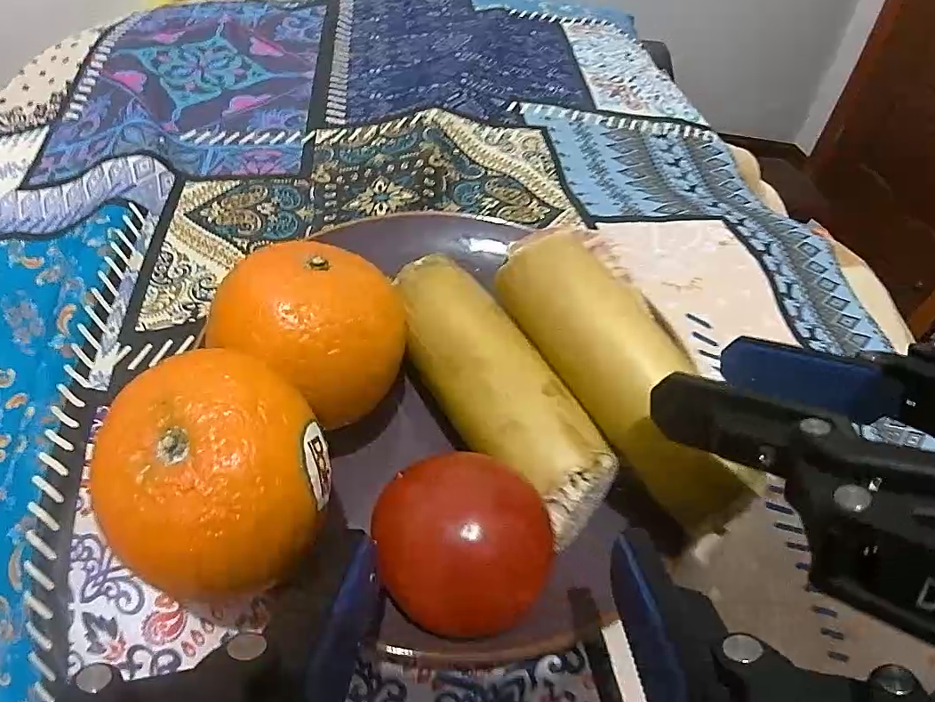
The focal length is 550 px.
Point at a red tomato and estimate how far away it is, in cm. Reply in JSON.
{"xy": [463, 542], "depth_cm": 12.5}
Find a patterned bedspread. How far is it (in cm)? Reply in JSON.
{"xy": [59, 248], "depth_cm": 20.5}
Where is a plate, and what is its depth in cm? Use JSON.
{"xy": [409, 429], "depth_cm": 19.0}
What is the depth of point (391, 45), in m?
0.37
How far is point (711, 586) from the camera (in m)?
0.18
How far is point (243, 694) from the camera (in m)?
0.06
